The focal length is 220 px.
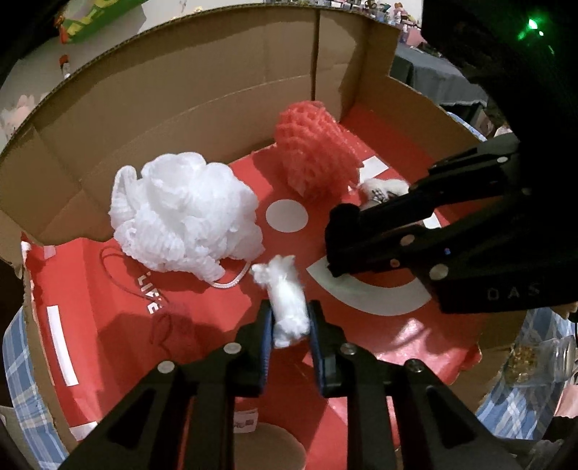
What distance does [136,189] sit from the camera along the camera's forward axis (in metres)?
0.081

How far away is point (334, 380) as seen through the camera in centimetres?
6.8

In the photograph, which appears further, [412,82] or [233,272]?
[412,82]

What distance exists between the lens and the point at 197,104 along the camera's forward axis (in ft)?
0.400

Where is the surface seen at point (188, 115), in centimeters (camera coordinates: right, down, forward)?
(-7.2, -9.7, 12.4)

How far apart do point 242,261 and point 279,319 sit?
5.8 centimetres

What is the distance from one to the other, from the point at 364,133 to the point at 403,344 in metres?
0.212

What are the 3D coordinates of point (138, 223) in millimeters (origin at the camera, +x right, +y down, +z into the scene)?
(-70, -13, 85)

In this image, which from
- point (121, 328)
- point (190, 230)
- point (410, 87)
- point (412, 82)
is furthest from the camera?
point (412, 82)

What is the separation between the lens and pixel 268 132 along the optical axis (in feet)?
0.603

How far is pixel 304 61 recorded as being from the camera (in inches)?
5.27

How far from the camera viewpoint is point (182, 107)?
0.116 m

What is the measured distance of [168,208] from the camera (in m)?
0.087

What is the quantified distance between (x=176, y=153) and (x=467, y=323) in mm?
267

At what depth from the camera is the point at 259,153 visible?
0.636 ft

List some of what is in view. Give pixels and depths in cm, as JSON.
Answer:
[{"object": "white fluff wad", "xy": [287, 307], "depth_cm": 10.4}]

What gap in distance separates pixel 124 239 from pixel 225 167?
0.072 metres
